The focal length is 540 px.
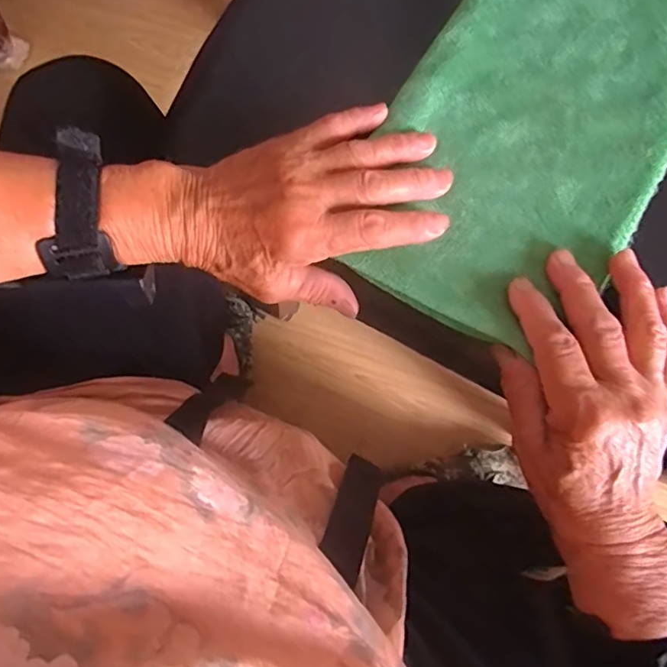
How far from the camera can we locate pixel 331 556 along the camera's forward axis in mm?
356

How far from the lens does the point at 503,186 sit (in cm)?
31.9

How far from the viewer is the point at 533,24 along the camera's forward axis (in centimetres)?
34.2

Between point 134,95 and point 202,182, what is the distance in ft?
0.65

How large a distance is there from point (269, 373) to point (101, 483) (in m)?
0.59

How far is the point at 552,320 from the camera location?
28.2 cm

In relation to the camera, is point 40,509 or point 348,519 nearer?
point 40,509

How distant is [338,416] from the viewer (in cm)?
82.5

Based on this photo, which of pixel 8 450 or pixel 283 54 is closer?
pixel 8 450

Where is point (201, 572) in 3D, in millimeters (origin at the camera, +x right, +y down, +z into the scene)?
(-56, 101, 237)

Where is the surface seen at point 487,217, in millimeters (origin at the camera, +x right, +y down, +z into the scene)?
(91, -69, 320)

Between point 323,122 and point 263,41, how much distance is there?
124 mm

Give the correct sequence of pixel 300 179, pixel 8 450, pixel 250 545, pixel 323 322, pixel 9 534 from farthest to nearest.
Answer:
1. pixel 323 322
2. pixel 300 179
3. pixel 250 545
4. pixel 8 450
5. pixel 9 534

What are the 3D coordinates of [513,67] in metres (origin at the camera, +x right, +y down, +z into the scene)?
(0.114, -0.168, 0.337)

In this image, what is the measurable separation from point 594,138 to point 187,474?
0.993ft

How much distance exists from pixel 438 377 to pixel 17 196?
0.64 metres

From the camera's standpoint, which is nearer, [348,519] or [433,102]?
[433,102]

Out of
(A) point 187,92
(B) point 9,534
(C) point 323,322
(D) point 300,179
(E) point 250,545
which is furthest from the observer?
(C) point 323,322

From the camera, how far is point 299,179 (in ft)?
0.97

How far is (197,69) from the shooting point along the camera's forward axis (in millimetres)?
380

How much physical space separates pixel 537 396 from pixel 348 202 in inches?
5.75

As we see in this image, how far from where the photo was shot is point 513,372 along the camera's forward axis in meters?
0.30

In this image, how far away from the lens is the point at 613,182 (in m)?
0.32
